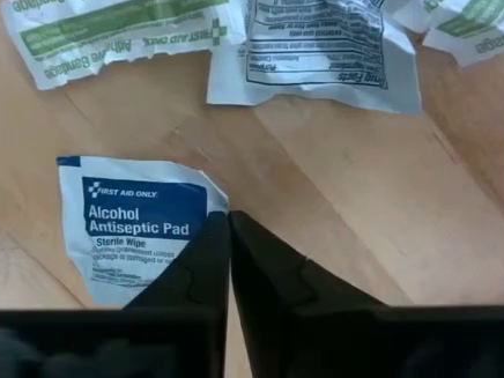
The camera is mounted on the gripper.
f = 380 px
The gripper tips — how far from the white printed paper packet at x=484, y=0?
80 millimeters.
